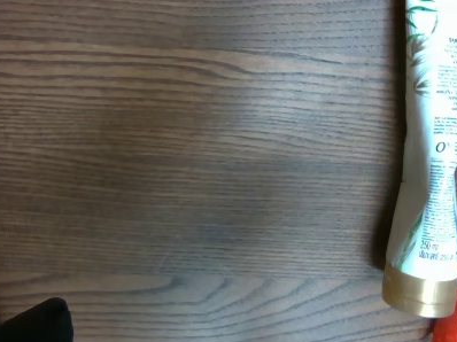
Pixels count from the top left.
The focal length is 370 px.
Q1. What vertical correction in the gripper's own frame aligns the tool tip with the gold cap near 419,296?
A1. Down: 9.3 cm.

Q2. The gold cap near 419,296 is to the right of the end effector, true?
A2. Yes.

